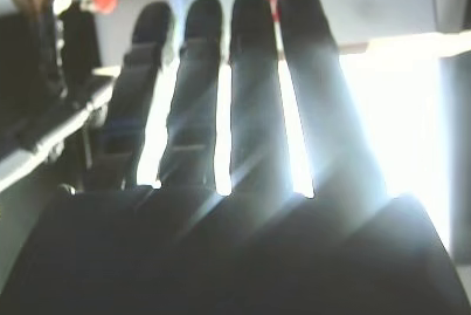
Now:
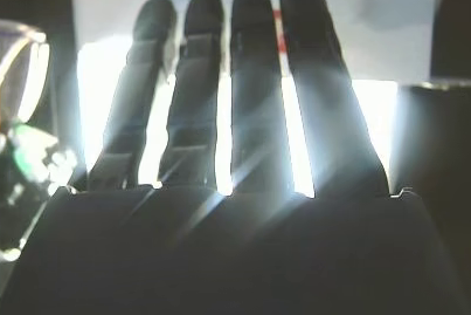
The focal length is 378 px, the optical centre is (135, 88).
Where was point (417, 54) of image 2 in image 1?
[418, 5]
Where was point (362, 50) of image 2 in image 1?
[361, 9]
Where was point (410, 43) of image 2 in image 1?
out of view
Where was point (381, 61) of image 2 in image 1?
[382, 17]
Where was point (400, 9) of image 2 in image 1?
out of view
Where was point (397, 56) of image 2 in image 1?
[398, 10]
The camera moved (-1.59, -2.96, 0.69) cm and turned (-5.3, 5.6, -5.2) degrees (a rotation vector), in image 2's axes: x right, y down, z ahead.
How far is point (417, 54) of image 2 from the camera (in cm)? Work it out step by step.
In image 1: (418, 5)
Lens distortion: small
With the camera's turn undone = (418, 5) rotated by (5.3, -5.6, 5.2) degrees = (377, -2)
Parallax in y = -2 - 54 = -56 px
Pixels from centre = -2 - 88 = -90 px
Depth = (focal length * move down - pixels from centre * move ahead) / parallax = (378 * (-2.96) - (-90) * 0.69) / (-56) = (-1118.88 - (-62.1)) / (-56) = -1056.78 / (-56) = 18.9 cm
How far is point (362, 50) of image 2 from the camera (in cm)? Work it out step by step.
In image 1: (361, 9)
Lens distortion: small
With the camera's turn undone = (361, 9) rotated by (5.3, -5.6, 5.2) degrees = (325, -4)
Parallax in y = -4 - 50 = -54 px
Pixels from centre = -4 - 88 = -92 px
Depth = (focal length * move down - pixels from centre * move ahead) / parallax = (378 * (-2.96) - (-92) * 0.69) / (-54) = (-1118.88 - (-63.48)) / (-54) = -1055.4 / (-54) = 19.5 cm
